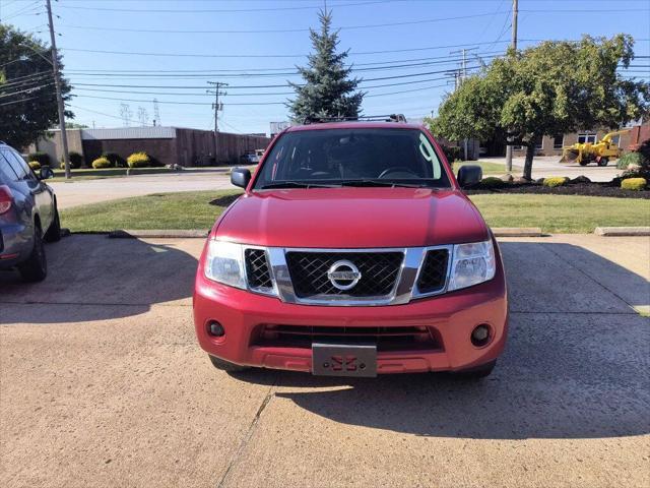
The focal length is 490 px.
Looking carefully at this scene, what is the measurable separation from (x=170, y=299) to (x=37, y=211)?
2375 mm

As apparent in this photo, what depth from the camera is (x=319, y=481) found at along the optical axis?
2.39 meters

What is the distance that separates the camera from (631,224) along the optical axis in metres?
8.36

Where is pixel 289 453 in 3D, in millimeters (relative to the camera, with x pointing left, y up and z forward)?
(185, -1107, 2607)

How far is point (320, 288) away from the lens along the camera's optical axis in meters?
2.71

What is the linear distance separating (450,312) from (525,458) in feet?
2.70

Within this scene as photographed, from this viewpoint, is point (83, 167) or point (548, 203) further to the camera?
point (83, 167)

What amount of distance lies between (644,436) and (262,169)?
321 centimetres

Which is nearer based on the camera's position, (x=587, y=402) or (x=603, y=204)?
(x=587, y=402)

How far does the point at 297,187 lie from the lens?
12.4 ft

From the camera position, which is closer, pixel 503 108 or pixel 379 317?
pixel 379 317

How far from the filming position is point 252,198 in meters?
3.55

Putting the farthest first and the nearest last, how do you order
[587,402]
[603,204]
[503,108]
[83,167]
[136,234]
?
[83,167] → [503,108] → [603,204] → [136,234] → [587,402]

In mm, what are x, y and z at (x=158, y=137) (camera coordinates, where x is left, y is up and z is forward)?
(17798, 11375, 52938)

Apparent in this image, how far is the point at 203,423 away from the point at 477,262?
72.7 inches

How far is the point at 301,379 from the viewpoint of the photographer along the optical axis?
11.1ft

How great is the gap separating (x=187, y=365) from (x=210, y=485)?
139 centimetres

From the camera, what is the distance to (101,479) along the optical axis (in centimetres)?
243

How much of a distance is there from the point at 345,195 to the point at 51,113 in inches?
1885

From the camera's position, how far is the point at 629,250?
6766 mm

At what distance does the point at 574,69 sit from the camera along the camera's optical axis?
49.9 ft

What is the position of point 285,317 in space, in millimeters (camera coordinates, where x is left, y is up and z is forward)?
(210, -395, 2652)

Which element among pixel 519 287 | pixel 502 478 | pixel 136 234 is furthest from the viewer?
pixel 136 234
